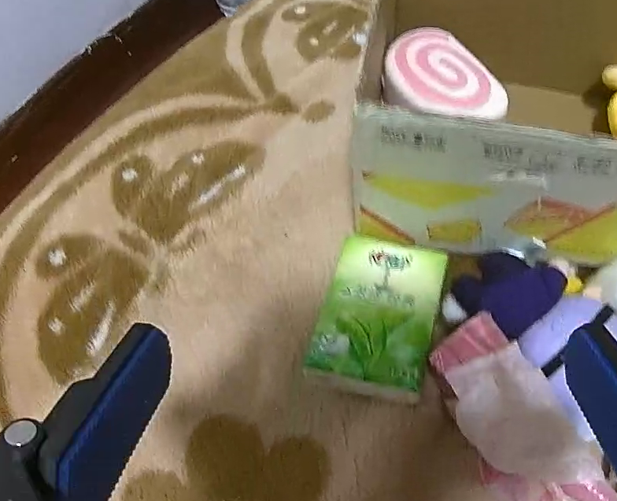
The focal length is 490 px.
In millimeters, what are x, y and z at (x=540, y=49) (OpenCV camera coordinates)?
(152, -131, 276)

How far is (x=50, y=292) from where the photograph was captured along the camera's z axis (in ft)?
0.929

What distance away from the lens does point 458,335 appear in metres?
0.200

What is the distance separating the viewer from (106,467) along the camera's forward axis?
8.0 centimetres

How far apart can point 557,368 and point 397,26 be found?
9.00 inches

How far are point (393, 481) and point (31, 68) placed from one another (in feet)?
3.640

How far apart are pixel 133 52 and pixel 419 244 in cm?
112.5

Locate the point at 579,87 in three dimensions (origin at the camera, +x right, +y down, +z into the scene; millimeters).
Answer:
(192, -113, 293)

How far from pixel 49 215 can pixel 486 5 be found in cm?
32.7

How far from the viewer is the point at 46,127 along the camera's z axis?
1.015m

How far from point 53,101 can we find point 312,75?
915 millimetres

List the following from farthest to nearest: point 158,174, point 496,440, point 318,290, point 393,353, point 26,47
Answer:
1. point 26,47
2. point 158,174
3. point 318,290
4. point 393,353
5. point 496,440

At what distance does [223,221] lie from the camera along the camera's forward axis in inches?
10.92

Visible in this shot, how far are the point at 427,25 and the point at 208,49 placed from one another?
20.4 cm

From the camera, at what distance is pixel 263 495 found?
0.210 metres

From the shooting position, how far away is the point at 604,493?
15.3 cm

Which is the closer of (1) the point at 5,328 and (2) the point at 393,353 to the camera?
(2) the point at 393,353

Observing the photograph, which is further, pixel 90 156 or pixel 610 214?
pixel 90 156

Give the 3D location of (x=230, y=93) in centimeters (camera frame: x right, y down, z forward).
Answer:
(-6.1, -11.8, 35.7)

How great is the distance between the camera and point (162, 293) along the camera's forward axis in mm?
260

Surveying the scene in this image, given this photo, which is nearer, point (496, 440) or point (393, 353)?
point (496, 440)

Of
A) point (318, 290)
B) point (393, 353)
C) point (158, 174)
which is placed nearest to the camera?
point (393, 353)

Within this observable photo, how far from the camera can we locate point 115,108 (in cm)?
37.4
